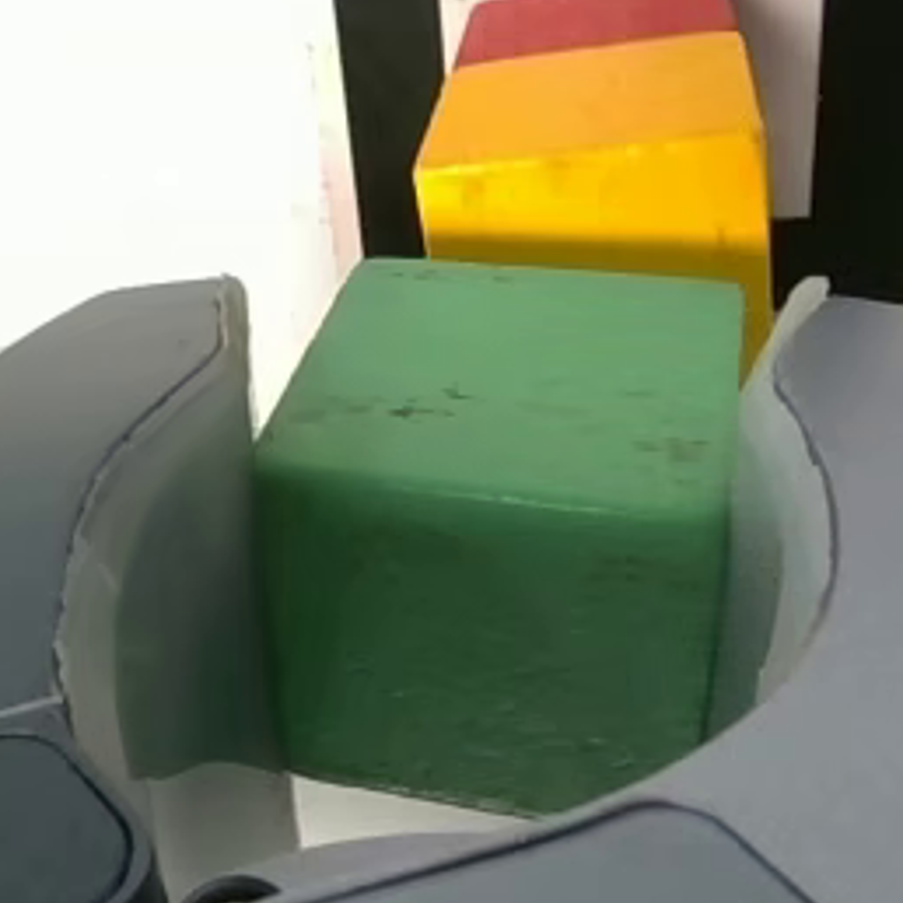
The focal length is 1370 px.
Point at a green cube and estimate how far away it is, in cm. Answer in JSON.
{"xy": [495, 449], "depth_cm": 11.7}
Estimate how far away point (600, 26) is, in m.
0.199
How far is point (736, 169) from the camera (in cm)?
15.0
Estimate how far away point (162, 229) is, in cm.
26.4
